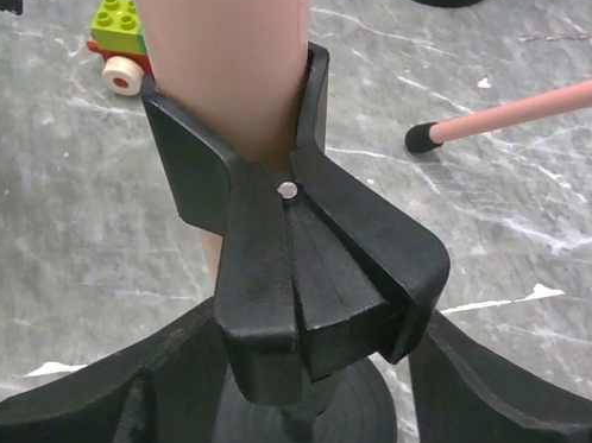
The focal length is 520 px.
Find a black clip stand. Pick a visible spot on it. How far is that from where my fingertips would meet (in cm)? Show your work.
Where the fingertips would meet: pixel (315, 312), depth ~ 14.9 cm
Black clip stand: pixel (334, 267), depth ~ 9.0 cm
Forward = object depth - fingertip depth = 9.0 - 14.9 = -5.9 cm
Right of the fingertips ~ 0.6 cm
Down from the fingertips ~ -1.5 cm
Straight-line distance = sqrt(forward**2 + right**2 + down**2) = sqrt((-5.9)**2 + 0.6**2 + (-1.5)**2) = 6.1 cm
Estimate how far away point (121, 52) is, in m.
0.36
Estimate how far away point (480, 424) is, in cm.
7.2
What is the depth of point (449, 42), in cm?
43.0
